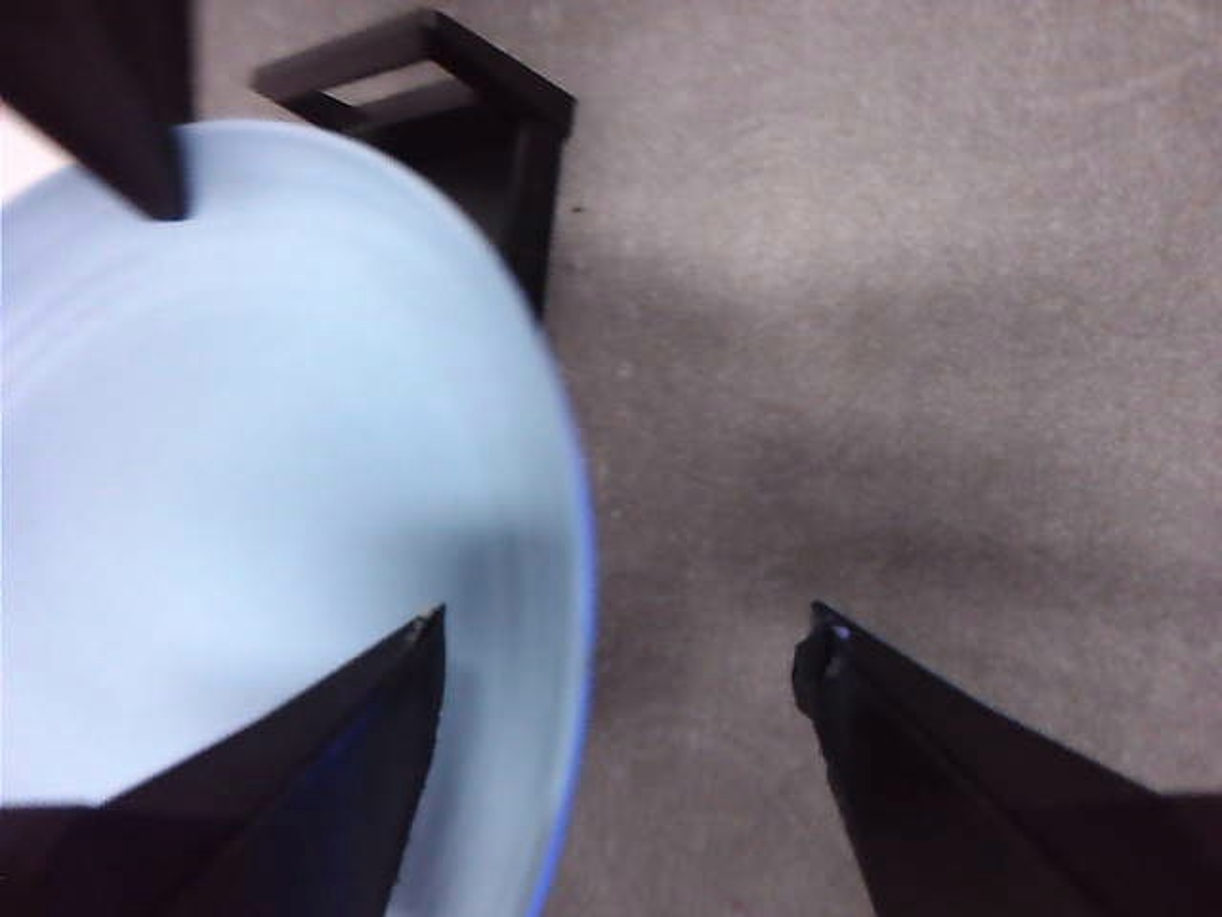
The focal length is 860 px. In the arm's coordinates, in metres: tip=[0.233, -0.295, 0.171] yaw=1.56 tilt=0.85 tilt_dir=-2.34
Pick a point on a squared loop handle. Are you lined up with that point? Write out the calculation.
Squared loop handle: pixel (480, 115)
Spot straight below the gripper: (986, 626)
Offset right in the image ~ -0.171 m
Offset up in the image ~ 0.211 m
Image right, in the arm's axes = (cos(yaw), sin(yaw)) = (cos(1.56), sin(1.56)) = (0.011, 1.000)
Image up, in the arm's axes = (-sin(yaw), cos(yaw)) = (-1.000, 0.011)
Move = offset right * image right + offset up * image up = -0.171 * (0.011, 1.000) + 0.211 * (-1.000, 0.011) = (-0.213, -0.169) m
New position = tip + move = (0.233, -0.295) + (-0.213, -0.169) = (0.020, -0.464) m
Length of the move = sqrt((-0.213)**2 + (-0.169)**2) = 0.272 m
Lined up (within 0.02 m)? 0.272 >= 0.02, so no
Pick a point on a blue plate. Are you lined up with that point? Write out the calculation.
Blue plate: pixel (251, 423)
Spot straight below the gripper: (986, 626)
Offset right in the image ~ -0.085 m
Offset up in the image ~ 0.043 m
Image right, in the arm's axes = (cos(yaw), sin(yaw)) = (cos(1.56), sin(1.56)) = (0.011, 1.000)
Image up, in the arm's axes = (-sin(yaw), cos(yaw)) = (-1.000, 0.011)
Move = offset right * image right + offset up * image up = -0.085 * (0.011, 1.000) + 0.043 * (-1.000, 0.011) = (-0.044, -0.085) m
New position = tip + move = (0.233, -0.295) + (-0.044, -0.085) = (0.189, -0.380) m
Length of the move = sqrt((-0.044)**2 + (-0.085)**2) = 0.096 m
Lined up (within 0.02 m)? 0.096 >= 0.02, so no
